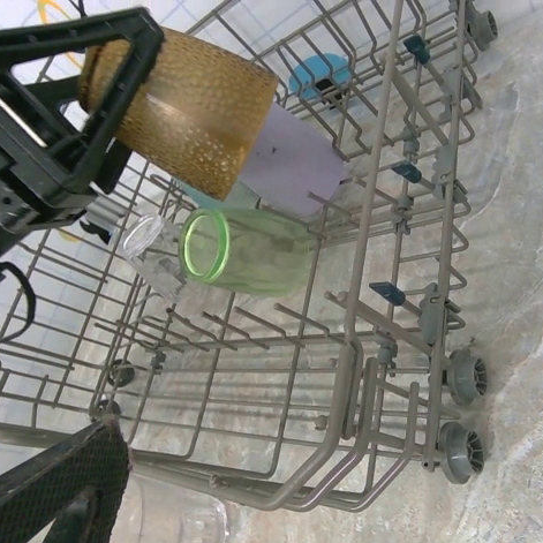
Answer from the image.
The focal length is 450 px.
How far are you from the lavender cup seen at [296, 161]? Measure from the fingertips.
A: 32.6 centimetres
B: 15.7 centimetres
-> A
How far are you from the light green cup seen at [250, 247]? Measure from the fingertips.
A: 6.2 centimetres
B: 29.9 centimetres
C: 13.6 centimetres
-> B
How far are you from the amber cup seen at [181, 110]? Measure from the fingertips.
A: 24.6 centimetres
B: 16.5 centimetres
C: 11.1 centimetres
D: 36.7 centimetres
-> B
